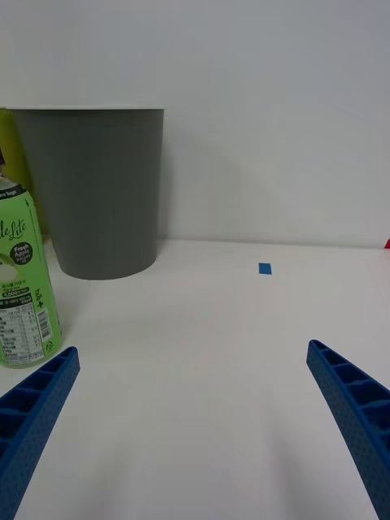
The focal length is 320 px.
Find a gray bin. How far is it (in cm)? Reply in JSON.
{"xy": [93, 192], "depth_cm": 40.0}
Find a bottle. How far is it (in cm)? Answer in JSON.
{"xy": [23, 288], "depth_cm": 27.2}
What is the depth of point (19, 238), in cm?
25.7
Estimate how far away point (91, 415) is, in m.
0.26
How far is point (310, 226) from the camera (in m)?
0.58
